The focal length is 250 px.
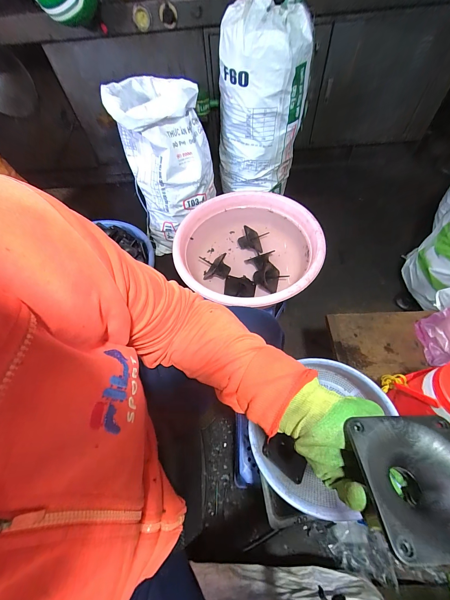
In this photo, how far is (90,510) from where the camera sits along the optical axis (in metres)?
0.181

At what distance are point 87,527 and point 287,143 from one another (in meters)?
1.513

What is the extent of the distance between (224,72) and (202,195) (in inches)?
20.08

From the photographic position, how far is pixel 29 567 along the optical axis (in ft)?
0.462

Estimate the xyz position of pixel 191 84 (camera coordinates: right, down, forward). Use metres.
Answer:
(-0.148, -0.939, 1.113)

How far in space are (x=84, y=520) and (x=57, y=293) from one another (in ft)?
0.515

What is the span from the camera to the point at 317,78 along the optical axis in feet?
5.101

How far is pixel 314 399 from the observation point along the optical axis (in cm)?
25.5

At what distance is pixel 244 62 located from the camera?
3.334ft

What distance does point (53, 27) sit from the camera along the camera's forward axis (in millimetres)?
1177

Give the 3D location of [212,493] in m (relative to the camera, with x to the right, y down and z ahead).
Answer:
(-0.045, 0.696, 0.915)

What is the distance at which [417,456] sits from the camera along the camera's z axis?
225 millimetres

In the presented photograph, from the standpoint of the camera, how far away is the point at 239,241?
2.799 ft

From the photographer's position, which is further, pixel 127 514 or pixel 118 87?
pixel 118 87

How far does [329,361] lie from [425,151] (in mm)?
1788

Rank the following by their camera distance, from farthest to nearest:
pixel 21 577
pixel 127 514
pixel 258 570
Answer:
1. pixel 258 570
2. pixel 127 514
3. pixel 21 577

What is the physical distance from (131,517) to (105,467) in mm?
57

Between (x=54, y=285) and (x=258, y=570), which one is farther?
(x=258, y=570)

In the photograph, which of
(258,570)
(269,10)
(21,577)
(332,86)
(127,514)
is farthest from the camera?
(332,86)

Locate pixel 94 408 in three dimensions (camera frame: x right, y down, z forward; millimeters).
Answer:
(-100, 83, 195)

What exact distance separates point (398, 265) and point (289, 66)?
1.064m

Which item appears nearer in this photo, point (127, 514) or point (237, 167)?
point (127, 514)

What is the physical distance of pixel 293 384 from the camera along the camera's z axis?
264mm
